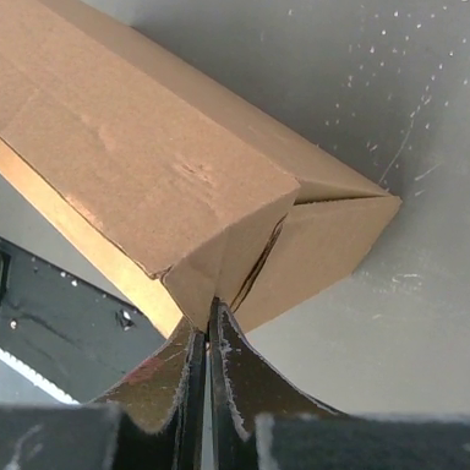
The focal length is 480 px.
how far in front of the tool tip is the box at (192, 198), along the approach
0.8 cm
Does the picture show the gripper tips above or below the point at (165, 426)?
above
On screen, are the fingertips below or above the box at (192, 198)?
below
